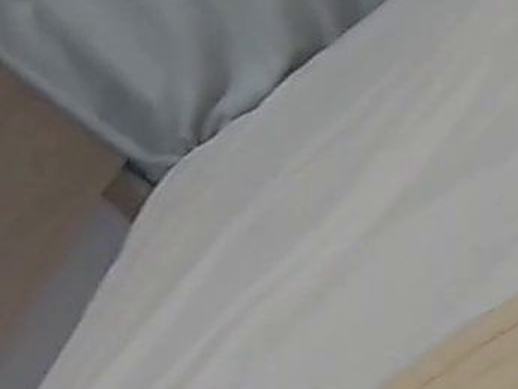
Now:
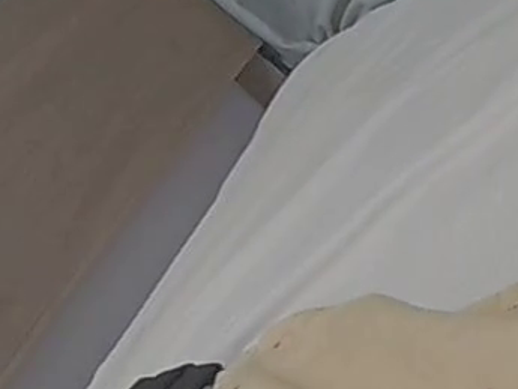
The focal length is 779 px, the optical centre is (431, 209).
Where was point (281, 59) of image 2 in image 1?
[146, 172]
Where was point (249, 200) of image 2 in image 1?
[108, 325]
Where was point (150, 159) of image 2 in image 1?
[12, 285]
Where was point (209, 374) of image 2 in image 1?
out of view
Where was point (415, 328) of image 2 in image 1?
out of view
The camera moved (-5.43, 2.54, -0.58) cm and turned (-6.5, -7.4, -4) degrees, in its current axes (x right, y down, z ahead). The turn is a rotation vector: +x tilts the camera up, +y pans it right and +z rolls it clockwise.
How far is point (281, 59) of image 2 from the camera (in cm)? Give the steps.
In image 1: (146, 172)
Lens distortion: too large to triangulate
Estimated depth ~ 148.7 cm
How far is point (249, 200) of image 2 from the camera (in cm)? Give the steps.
In image 1: (108, 325)
Lens distortion: too large to triangulate
Estimated depth ~ 101.6 cm
